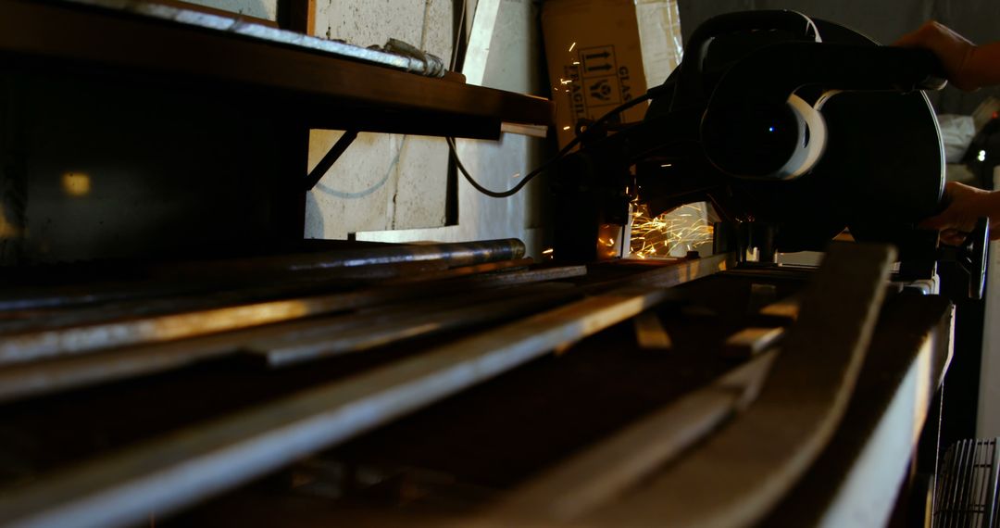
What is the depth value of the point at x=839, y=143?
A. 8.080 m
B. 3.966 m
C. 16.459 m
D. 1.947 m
D
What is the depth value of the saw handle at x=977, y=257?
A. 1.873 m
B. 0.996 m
A
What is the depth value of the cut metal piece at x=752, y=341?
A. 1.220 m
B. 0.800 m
A
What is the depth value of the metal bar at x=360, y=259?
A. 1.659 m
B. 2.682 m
A
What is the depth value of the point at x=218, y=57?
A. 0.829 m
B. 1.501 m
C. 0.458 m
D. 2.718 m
B
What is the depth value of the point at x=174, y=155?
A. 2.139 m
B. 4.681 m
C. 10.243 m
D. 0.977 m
A
